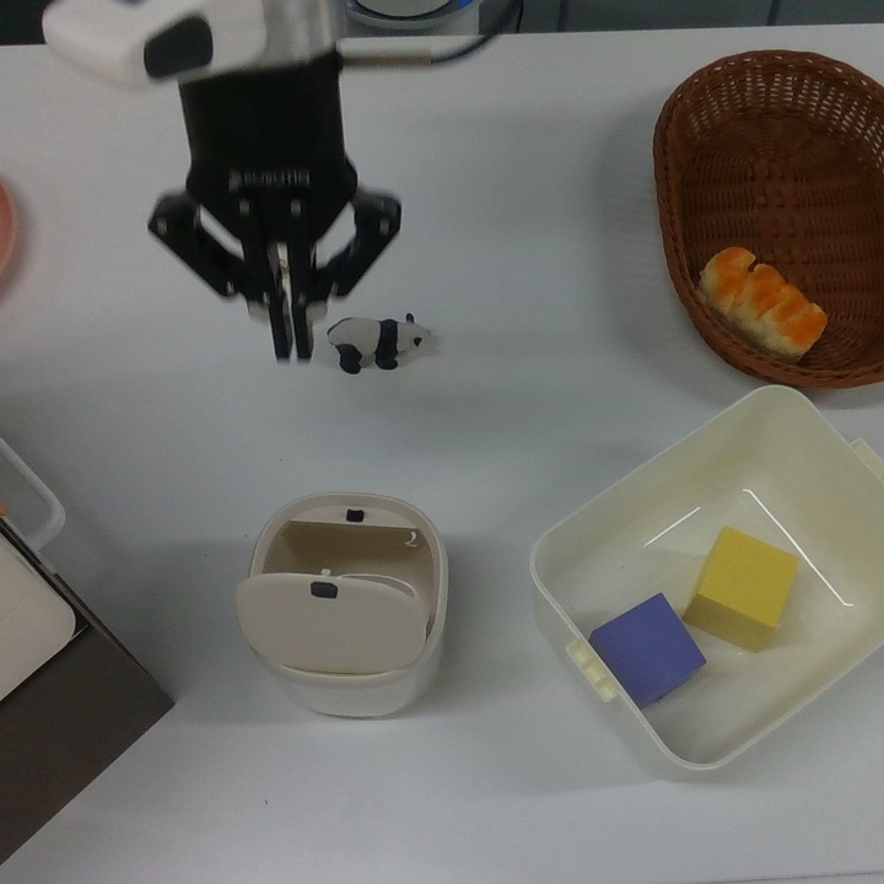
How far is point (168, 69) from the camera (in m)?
0.443
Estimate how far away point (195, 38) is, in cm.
44.4
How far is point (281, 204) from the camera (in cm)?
54.7
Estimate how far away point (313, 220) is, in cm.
55.3
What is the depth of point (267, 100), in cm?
48.6
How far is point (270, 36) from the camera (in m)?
0.462
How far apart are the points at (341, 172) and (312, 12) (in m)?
0.087
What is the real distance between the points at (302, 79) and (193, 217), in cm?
10.9
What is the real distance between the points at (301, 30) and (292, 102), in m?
0.034
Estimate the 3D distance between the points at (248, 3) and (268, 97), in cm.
4.7
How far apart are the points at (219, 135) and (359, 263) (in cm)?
10.1
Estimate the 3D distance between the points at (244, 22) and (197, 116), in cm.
6.3
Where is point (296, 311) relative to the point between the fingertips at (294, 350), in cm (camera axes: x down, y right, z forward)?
-1.9, 0.7, -3.0
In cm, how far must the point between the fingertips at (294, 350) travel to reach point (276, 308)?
3.7
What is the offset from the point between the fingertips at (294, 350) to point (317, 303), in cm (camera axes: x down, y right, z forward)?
-2.3, 1.8, -2.8
